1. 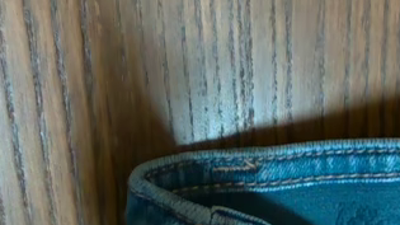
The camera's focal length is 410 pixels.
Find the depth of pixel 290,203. 106 millimetres
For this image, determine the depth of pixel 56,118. 94 millimetres
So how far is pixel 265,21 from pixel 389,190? 56 millimetres
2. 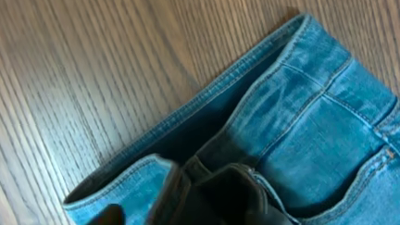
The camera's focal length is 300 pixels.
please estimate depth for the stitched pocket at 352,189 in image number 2 211 millimetres
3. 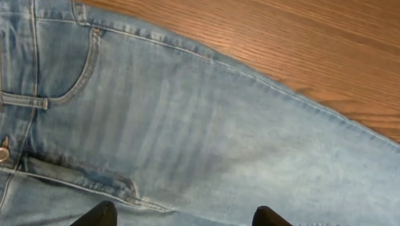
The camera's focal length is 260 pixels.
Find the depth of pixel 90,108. 319 millimetres
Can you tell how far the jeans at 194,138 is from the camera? 354 millimetres
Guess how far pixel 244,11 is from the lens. 355 millimetres
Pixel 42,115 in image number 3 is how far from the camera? 305 millimetres
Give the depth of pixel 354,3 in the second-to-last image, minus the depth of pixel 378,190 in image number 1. 85 millimetres
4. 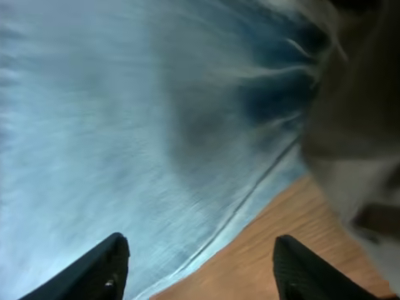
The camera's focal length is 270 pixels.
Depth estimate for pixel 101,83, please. 106 millimetres
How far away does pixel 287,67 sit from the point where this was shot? 85 millimetres
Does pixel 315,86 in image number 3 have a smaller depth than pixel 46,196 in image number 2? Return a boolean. false
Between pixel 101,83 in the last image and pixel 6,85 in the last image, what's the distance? 49 millimetres
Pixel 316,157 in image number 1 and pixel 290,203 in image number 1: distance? 14 millimetres
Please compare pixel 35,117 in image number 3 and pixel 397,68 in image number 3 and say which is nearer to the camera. pixel 35,117 in image number 3
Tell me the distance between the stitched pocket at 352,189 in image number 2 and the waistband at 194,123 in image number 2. 118 millimetres
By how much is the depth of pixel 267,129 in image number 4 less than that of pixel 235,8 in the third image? 248 millimetres
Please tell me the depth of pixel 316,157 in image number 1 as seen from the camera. 105 millimetres
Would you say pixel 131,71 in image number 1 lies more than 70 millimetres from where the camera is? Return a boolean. true
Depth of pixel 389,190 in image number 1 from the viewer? 111 millimetres
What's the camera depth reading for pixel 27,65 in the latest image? 108 millimetres
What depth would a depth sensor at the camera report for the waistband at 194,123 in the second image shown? 208 millimetres
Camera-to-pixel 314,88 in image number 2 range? 203 millimetres
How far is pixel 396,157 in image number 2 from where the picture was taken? 212 millimetres
